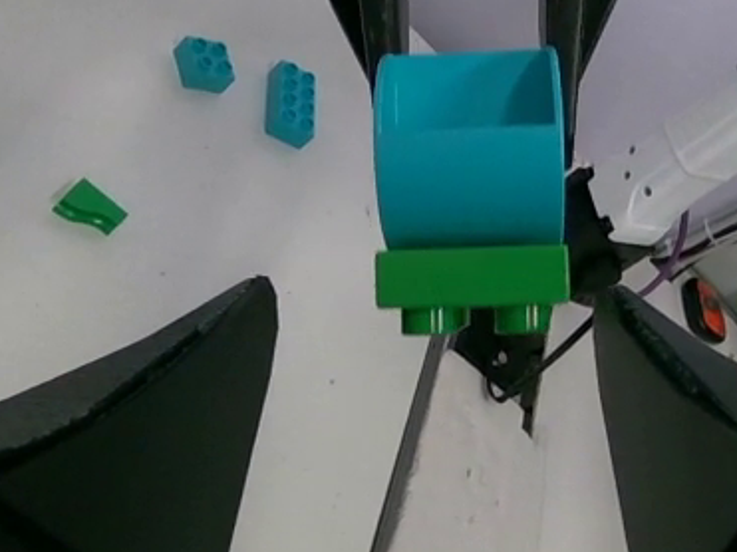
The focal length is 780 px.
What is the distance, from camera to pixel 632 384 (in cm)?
11.5

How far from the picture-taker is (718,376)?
0.093m

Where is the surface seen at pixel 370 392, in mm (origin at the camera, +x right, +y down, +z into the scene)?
(3, 78, 545)

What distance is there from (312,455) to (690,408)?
0.423 metres

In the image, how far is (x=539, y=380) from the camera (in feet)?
2.261

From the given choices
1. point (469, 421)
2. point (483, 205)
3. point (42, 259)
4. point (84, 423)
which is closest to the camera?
point (84, 423)

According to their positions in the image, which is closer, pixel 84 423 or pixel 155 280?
pixel 84 423

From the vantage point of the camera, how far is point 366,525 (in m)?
0.495

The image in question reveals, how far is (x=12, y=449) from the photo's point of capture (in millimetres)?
76

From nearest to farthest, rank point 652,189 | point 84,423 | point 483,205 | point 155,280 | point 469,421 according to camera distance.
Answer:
point 84,423, point 483,205, point 155,280, point 652,189, point 469,421

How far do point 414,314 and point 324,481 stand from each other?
381 millimetres

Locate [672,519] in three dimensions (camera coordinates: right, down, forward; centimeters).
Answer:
(3.7, 3.0, 9.5)

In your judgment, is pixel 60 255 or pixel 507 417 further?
pixel 507 417

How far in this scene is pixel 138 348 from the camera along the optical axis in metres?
0.112

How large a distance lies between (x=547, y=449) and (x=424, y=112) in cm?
57.2

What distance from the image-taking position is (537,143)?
12.2 cm

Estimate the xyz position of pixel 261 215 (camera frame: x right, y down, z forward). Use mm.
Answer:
(-72, -42, 545)

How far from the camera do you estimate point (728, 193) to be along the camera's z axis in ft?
2.859

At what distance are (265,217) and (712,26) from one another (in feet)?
1.713

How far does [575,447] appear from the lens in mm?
685

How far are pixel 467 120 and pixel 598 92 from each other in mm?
775

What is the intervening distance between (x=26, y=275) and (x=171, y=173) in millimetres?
120

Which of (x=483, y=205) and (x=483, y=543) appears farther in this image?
(x=483, y=543)
